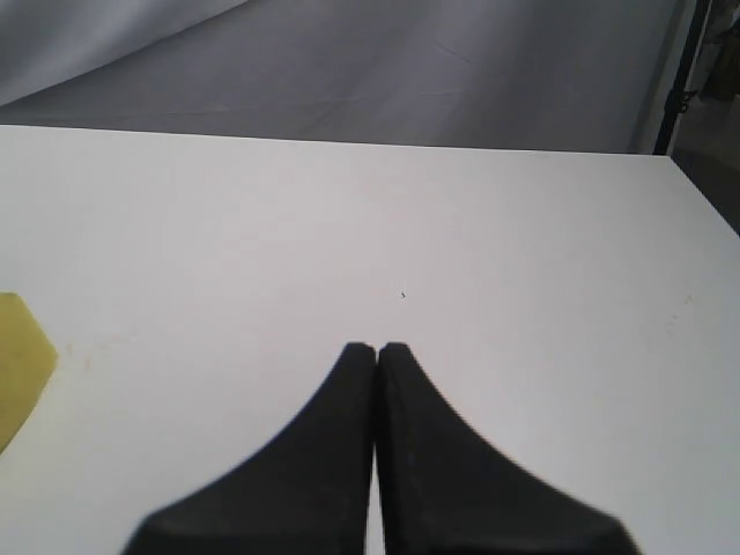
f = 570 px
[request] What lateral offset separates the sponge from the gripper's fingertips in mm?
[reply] Left 183 mm
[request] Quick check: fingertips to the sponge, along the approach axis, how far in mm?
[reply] 172 mm
